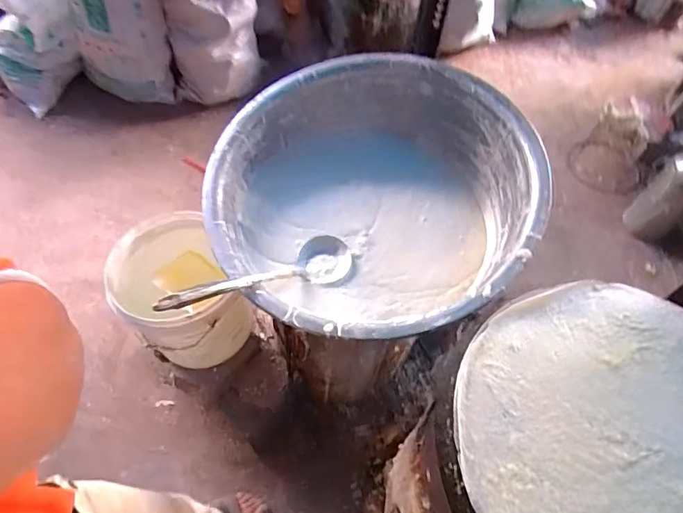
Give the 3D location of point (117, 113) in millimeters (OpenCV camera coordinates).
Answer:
(-890, -567, 1903)

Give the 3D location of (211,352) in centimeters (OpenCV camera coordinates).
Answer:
(-27.3, 20.0, 100.5)

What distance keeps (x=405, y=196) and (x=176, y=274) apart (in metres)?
0.506

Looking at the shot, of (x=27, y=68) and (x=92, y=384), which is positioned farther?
(x=27, y=68)

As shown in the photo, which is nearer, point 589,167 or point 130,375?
point 130,375

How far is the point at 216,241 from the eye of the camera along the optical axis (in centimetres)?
77.2

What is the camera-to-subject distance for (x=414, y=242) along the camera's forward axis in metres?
0.854

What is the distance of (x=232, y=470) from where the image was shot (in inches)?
46.43

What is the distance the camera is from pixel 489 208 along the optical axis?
89.4cm

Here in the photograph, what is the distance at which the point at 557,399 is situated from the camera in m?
0.483

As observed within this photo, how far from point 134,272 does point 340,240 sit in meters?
0.463

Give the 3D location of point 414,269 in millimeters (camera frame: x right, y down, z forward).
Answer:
(126, 22, 826)

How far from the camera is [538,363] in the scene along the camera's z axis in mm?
507

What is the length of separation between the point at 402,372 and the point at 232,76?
137.4 cm

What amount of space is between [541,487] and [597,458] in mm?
63

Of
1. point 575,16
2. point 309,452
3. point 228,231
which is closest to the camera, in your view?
point 228,231

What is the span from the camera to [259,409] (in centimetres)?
110.1

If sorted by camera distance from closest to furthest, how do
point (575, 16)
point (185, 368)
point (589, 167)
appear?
point (185, 368), point (589, 167), point (575, 16)

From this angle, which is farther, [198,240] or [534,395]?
[198,240]

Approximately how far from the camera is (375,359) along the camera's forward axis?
985 mm

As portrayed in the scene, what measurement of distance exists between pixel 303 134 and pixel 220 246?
1.055 feet

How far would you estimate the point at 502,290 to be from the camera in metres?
0.665

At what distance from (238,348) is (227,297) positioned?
0.211 m
